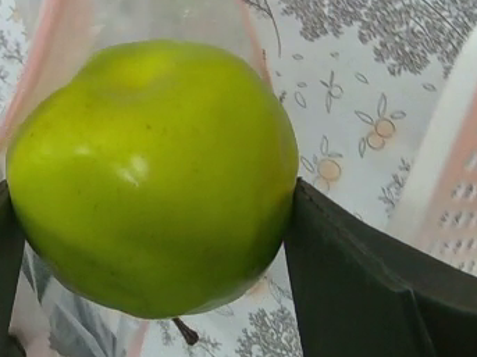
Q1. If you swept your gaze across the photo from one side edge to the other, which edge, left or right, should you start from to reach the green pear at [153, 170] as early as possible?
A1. left

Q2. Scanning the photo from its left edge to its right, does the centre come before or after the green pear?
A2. after

